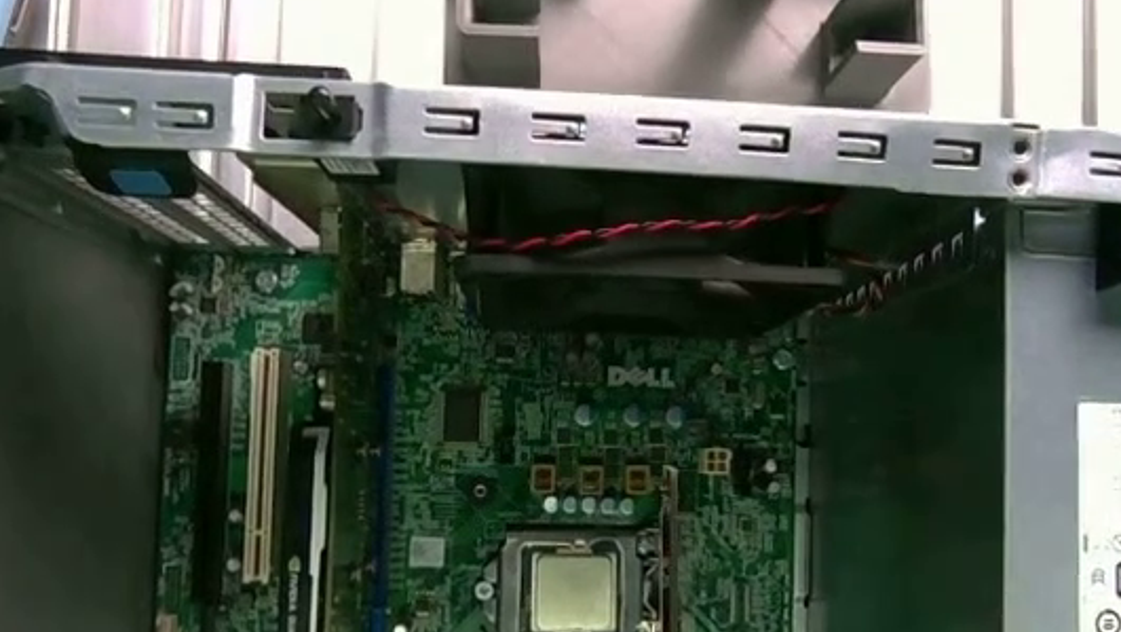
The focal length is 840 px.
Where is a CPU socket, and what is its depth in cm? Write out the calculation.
Pixel: (571, 584)
Endpoints: (494, 599), (645, 589)
Size in the image = sqrt((645 - 494)^2 + (599 - 589)^2) = 151 px
Real size ≈ 5.8 cm
Distance = focal length * real size / size in the image = 840 * 5.8 / 151 = 32.3 cm
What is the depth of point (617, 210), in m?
0.190
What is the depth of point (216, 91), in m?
0.168
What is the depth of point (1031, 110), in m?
0.365
